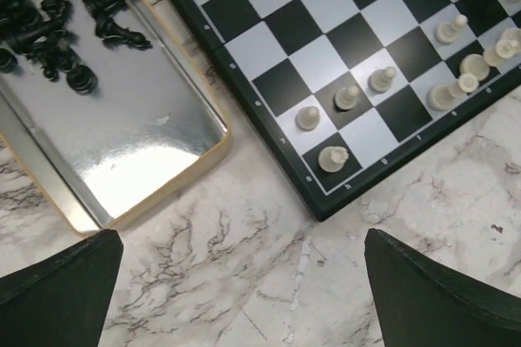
> What's the forward offset of the white pawn at (449, 28) from the fingertips along the tool axis? Report lengths in inches.
In the gripper's forward direction, the gap from the tips to the white pawn at (449, 28) measures 7.5 in.
> Operator question: is the silver tray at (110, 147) to the gripper's left in this view? True or false?
True
> Does aligning the hand with the white pawn at (449, 28) involve moving right? True or false?
True
> What's the forward offset of the silver tray from the fingertips along the tool axis? Report lengths in inches.
Depth-wise, along the approach, the silver tray lies in front of the fingers by 5.1 in.
